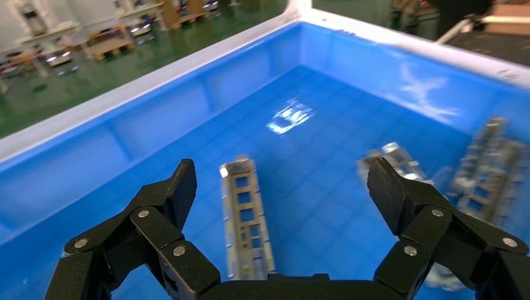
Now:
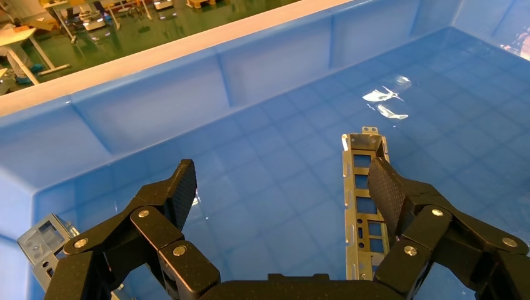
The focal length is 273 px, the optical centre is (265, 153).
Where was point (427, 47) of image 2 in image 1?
[286, 83]
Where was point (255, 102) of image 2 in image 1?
[153, 152]
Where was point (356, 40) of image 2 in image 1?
[228, 87]
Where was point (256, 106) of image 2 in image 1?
[154, 155]
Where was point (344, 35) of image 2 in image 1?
[215, 86]
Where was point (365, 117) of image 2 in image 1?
[243, 147]
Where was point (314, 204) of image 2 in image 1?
[209, 225]
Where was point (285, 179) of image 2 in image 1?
hidden
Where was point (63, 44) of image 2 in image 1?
out of view
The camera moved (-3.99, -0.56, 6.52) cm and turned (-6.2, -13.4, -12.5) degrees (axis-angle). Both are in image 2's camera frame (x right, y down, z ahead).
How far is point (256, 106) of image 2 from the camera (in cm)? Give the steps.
Match in image 1: (154, 155)
Lens distortion: small
With the camera's turn undone = (154, 155) rotated by (6.2, 13.4, 12.5) degrees = (227, 110)
Shift in x = 227 - 256 = -29 px
Pixels from centre = 227 - 265 = -38 px
Depth = (focal length * move right - pixels from centre * move ahead) / shift = (273 * (-3.99) - (-38) * 6.52) / (-29) = (-1089.27 - (-247.76)) / (-29) = -841.51 / (-29) = 29.0 cm
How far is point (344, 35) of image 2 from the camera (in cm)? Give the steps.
Match in image 1: (215, 86)
Lens distortion: small
With the camera's turn undone = (215, 86) rotated by (6.2, 13.4, 12.5) degrees = (298, 52)
Shift in x = 298 - 344 = -46 px
Pixels from centre = 298 - 265 = 33 px
Depth = (focal length * move right - pixels from centre * move ahead) / shift = (273 * (-3.99) - 33 * 6.52) / (-46) = (-1089.27 - 215.16) / (-46) = -1304.43 / (-46) = 28.4 cm
